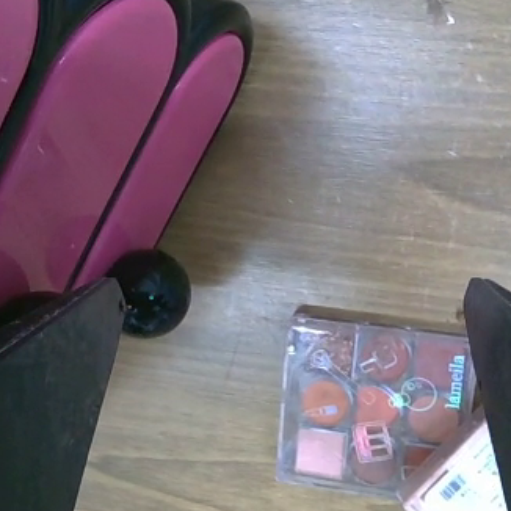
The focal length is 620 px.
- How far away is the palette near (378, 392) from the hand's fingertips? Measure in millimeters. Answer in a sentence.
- The separation between the fingertips and the palette near (378, 392) measures 98 mm.
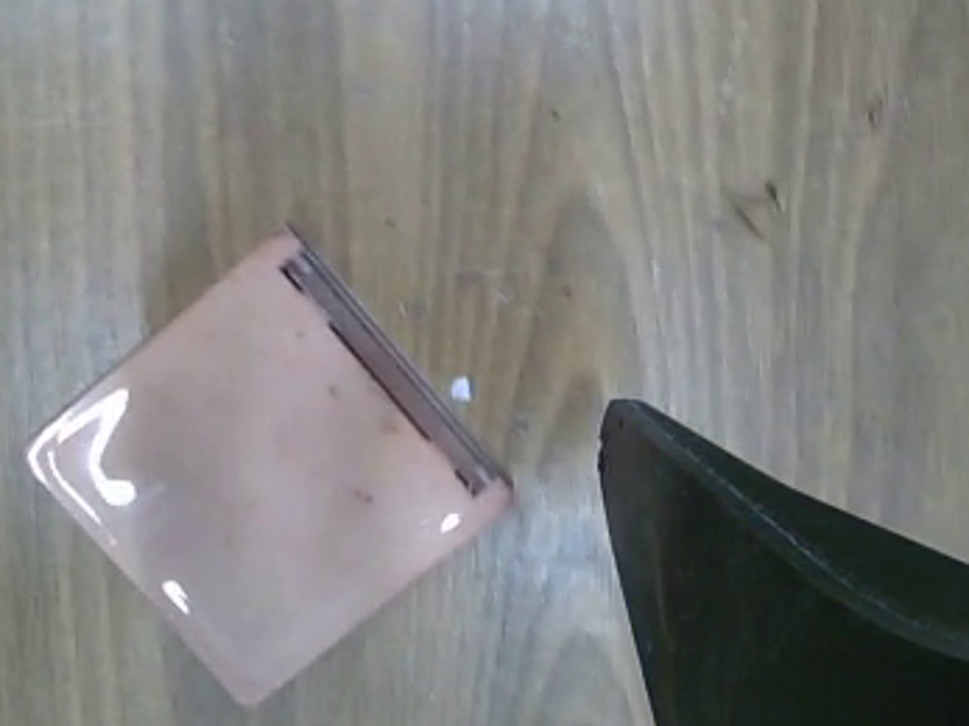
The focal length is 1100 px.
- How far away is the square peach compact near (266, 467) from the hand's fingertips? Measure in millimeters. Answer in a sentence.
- The separation between the fingertips and the square peach compact near (266, 467) measures 58 mm.
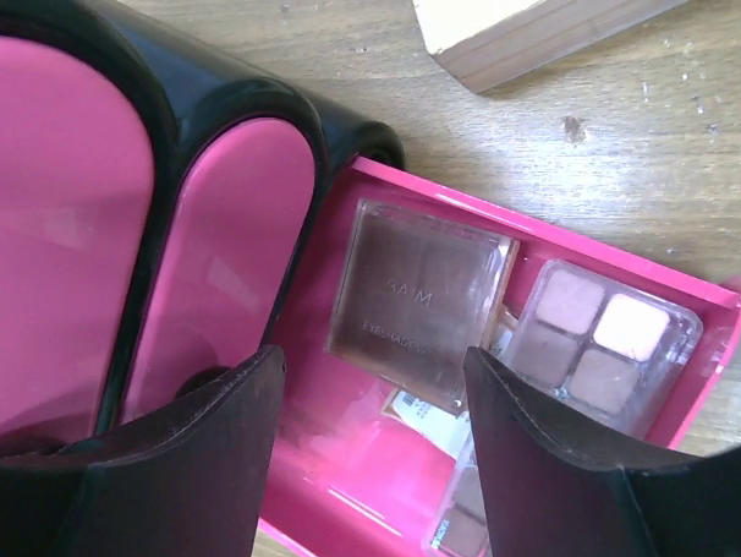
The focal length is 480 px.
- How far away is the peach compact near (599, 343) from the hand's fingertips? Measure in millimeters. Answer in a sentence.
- The separation between the fingertips and the peach compact near (599, 343) measures 76 mm.
